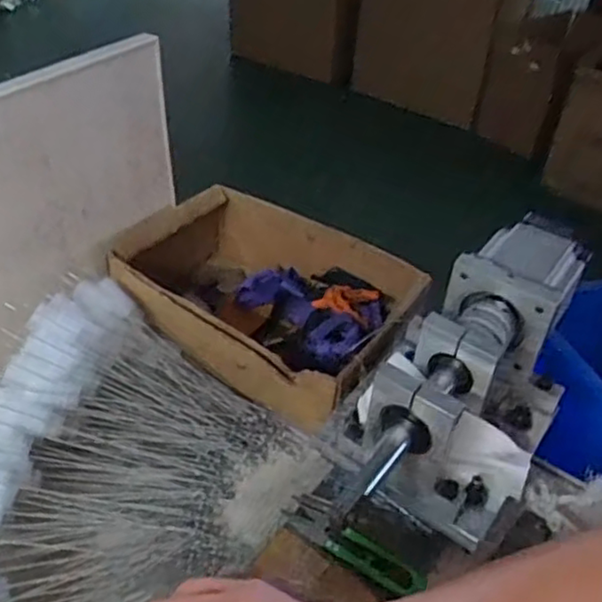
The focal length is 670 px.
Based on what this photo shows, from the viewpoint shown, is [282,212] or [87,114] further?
[282,212]

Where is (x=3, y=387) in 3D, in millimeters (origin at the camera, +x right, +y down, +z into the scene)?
(-236, 69, 528)

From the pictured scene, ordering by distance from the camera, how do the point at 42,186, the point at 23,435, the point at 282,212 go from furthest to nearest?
the point at 282,212, the point at 42,186, the point at 23,435

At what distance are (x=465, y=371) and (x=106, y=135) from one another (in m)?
0.398

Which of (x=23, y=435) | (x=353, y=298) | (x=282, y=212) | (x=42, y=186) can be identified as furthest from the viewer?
(x=282, y=212)

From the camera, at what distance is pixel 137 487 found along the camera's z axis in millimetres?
540

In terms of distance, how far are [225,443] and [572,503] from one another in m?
0.297

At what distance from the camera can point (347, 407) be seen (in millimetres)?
564

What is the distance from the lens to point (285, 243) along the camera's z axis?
78.1cm

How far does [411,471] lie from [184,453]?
207mm

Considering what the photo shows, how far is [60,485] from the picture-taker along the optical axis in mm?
511

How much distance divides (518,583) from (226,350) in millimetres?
337

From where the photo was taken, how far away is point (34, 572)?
461mm

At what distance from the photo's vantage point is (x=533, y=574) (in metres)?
0.359

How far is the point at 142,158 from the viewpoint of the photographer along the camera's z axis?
0.684 meters

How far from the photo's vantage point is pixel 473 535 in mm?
493

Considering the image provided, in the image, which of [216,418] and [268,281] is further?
[268,281]

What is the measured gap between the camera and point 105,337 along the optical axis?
1.959ft

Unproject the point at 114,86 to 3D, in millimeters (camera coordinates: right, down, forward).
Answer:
(-175, -201, 621)

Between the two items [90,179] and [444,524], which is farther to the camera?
[90,179]

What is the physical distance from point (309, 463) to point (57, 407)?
22.4cm

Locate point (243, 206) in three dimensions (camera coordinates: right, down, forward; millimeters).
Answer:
(-67, -111, 783)

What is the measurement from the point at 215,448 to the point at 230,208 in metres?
0.315
